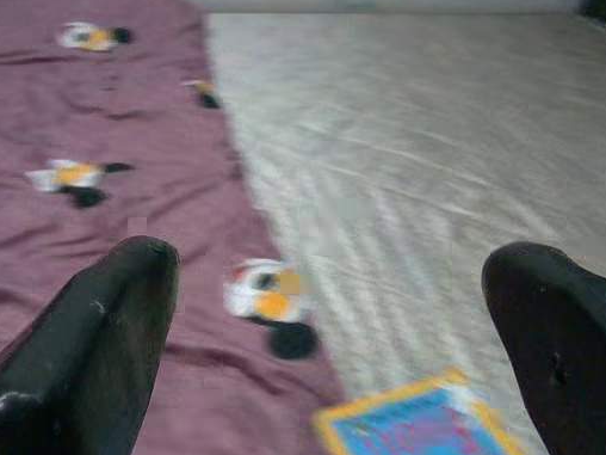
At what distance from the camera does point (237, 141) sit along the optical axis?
777 millimetres

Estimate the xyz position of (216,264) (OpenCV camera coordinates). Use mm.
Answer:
(-94, 41, 531)

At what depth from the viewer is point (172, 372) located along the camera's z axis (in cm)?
39.7

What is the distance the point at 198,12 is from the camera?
3.586 feet

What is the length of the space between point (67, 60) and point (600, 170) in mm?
942

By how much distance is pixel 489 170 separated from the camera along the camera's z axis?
773mm

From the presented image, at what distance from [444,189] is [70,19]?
796 millimetres

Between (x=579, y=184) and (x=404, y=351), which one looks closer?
(x=404, y=351)

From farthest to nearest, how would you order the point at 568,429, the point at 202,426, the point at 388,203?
1. the point at 388,203
2. the point at 202,426
3. the point at 568,429

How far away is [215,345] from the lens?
0.434 m

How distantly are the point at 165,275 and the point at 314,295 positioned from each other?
44.8 cm

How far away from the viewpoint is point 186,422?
14.07 inches

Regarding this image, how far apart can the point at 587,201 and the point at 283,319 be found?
52.5cm

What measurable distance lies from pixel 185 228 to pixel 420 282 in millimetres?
280

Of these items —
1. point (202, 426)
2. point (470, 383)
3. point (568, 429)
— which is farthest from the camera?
point (470, 383)

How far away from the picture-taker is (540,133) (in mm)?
891

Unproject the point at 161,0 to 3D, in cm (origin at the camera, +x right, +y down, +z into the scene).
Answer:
(-30.7, -49.2, 106.5)

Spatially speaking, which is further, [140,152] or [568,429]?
[140,152]

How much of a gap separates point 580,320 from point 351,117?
2.724 ft

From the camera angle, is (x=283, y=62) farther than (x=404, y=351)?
Yes

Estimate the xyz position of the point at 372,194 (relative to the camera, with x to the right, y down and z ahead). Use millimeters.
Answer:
(99, -47, 695)

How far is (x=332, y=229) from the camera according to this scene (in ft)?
2.063

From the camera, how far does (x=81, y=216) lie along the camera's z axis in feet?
1.886
